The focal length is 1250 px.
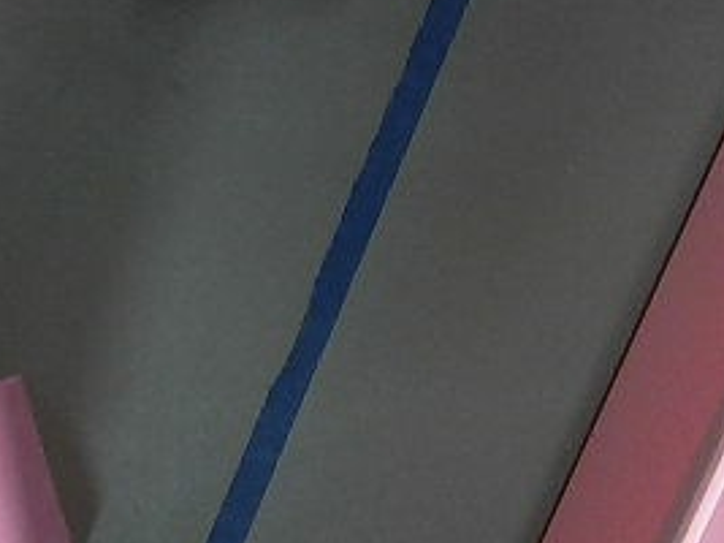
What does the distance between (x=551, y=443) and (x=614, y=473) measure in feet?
0.127

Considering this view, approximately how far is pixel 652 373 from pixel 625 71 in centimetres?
8.4

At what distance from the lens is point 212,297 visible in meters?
0.362

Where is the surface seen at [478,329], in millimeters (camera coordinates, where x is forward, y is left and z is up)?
(367, -33, -16)

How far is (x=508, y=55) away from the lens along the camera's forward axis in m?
0.355

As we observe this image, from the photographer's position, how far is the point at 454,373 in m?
0.369

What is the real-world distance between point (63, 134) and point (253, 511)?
122 millimetres

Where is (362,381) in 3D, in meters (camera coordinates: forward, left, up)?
(0.368, 0.000, -0.031)

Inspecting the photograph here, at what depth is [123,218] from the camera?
35.7cm

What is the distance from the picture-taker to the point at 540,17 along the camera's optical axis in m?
0.354

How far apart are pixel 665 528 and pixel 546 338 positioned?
9.2 centimetres

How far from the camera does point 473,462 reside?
37.3 centimetres

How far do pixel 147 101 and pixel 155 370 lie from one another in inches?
3.06

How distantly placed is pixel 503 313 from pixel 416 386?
0.107 ft

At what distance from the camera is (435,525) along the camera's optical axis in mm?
376

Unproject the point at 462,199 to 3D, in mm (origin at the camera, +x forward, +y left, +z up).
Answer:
(361, -28, 21)

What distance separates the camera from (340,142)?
0.357 metres

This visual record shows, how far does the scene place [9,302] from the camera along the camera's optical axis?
360 millimetres
